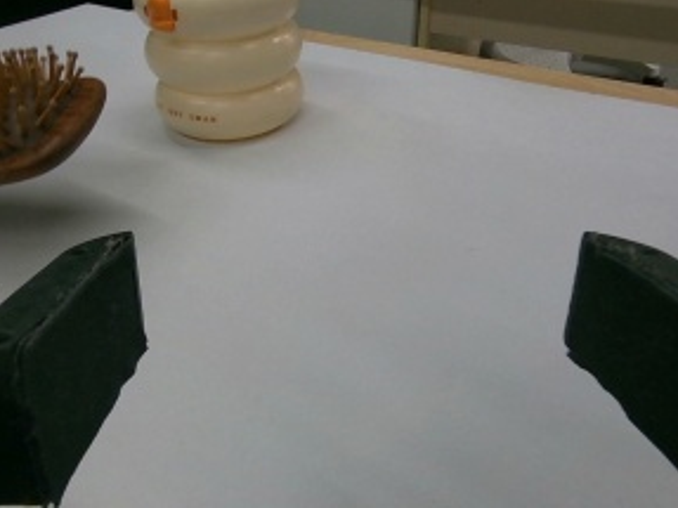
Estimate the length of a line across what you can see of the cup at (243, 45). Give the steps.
Real span: about 9.8 cm
Endpoints: (145, 54), (300, 40)
Apparent span = sqrt((300 - 145)^2 + (54 - 40)^2) = 156 px
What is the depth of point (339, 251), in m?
0.243
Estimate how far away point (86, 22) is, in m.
0.596
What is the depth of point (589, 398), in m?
0.175
